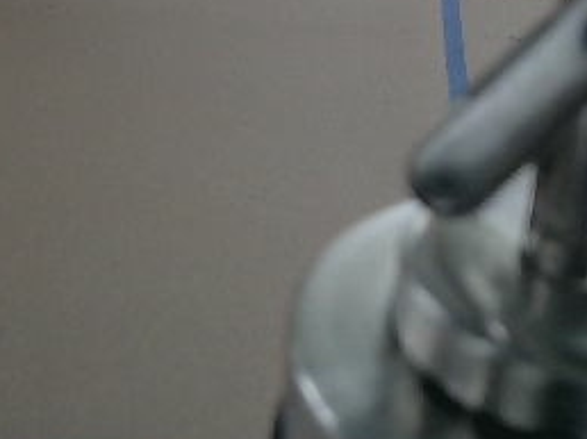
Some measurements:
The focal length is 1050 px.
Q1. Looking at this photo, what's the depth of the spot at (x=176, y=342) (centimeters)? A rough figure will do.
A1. 34 centimeters

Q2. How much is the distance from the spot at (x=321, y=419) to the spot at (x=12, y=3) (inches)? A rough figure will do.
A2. 21 inches

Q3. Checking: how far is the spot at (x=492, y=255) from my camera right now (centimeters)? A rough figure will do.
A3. 9 centimeters

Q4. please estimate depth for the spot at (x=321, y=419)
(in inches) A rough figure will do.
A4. 3 inches

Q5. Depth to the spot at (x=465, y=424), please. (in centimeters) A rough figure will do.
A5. 8 centimeters

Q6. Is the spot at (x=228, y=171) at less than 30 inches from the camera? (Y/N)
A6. Y

